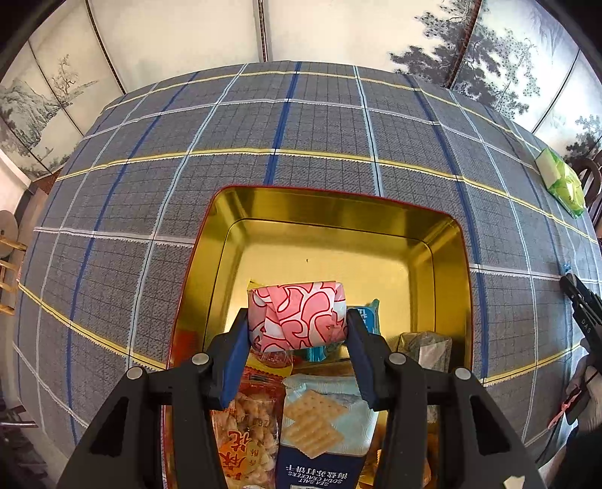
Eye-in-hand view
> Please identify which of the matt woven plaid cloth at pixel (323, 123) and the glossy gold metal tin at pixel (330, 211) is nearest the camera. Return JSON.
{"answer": "glossy gold metal tin"}
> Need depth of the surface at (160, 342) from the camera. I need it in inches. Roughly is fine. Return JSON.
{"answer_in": 6}
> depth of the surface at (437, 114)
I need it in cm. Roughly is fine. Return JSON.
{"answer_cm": 26}
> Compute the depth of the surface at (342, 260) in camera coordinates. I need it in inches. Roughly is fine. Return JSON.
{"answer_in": 7}
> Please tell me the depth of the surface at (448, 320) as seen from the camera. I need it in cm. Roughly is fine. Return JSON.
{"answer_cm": 14}
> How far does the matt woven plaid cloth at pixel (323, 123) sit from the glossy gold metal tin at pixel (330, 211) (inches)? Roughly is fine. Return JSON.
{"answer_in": 6}
